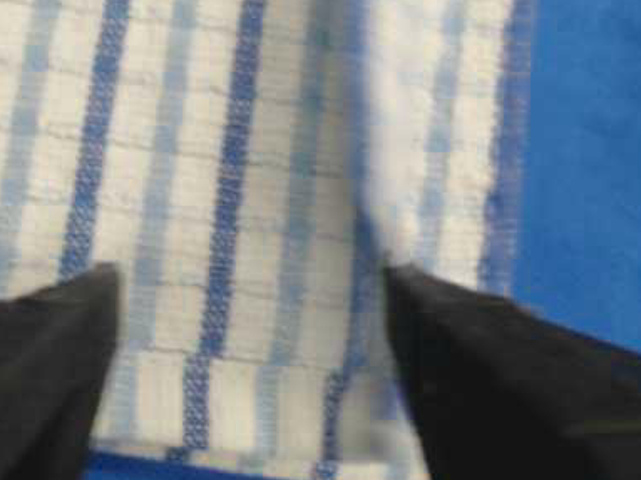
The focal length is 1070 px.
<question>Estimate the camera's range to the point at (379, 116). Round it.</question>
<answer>22 cm, roughly.</answer>
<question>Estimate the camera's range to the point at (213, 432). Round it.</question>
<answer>20 cm, roughly.</answer>
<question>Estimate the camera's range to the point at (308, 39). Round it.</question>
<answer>23 cm, roughly.</answer>
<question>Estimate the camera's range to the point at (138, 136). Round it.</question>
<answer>21 cm, roughly.</answer>
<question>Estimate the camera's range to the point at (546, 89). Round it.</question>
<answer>23 cm, roughly.</answer>
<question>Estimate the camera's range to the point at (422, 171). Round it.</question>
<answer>22 cm, roughly.</answer>
